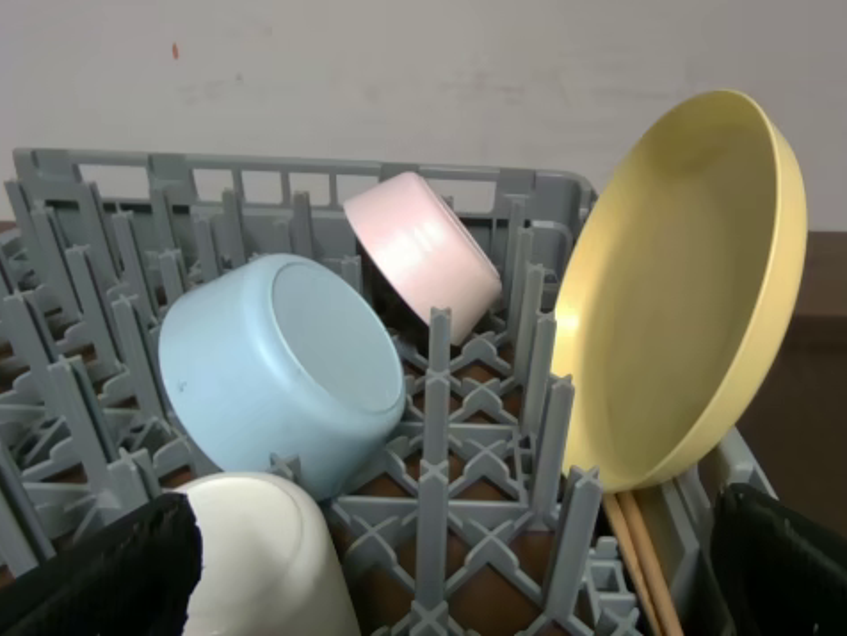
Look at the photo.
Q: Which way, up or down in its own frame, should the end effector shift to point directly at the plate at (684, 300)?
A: It's down in the gripper's frame.
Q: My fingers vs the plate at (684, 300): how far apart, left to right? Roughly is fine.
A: 12 centimeters to the right.
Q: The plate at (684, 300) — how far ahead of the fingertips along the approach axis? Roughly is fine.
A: Close to 19 centimeters.
